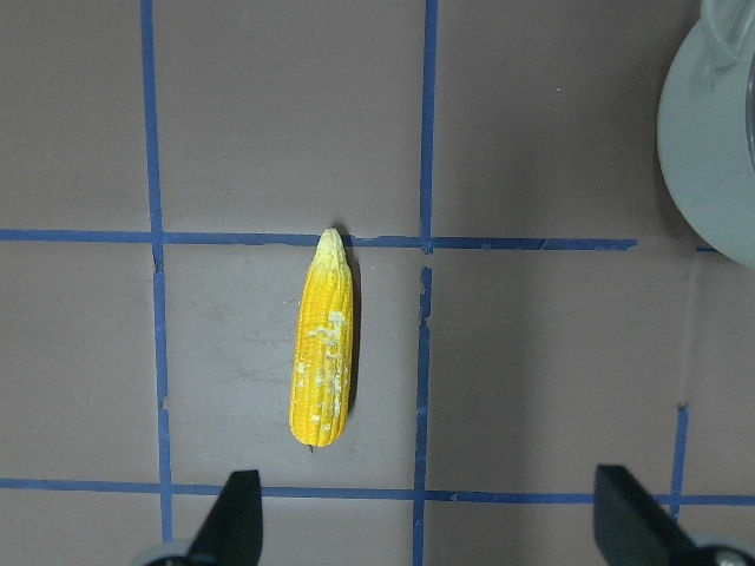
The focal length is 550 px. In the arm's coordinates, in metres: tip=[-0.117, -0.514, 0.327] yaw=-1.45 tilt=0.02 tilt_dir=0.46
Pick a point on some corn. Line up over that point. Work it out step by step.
Corn: at (321, 377)
Going straight down, the gripper lands at: (400, 314)
Offset right in the image ≈ -0.067 m
Offset up in the image ≈ -0.045 m
Image right, in the arm's axes = (cos(yaw), sin(yaw)) = (cos(-1.45), sin(-1.45)) = (0.121, -0.993)
Image up, in the arm's axes = (-sin(yaw), cos(yaw)) = (0.993, 0.121)
Move = offset right × image right + offset up × image up = -0.067 × (0.121, -0.993) + (-0.045) × (0.993, 0.121) = (-0.053, 0.061) m
New position = tip + move = (-0.117, -0.514) + (-0.053, 0.061) = (-0.170, -0.453) m
Distance to move = √((-0.053)² + 0.061²) = 0.081 m
Lined up to begin with (within 0.02 m)? 0.081 ≥ 0.02, so no
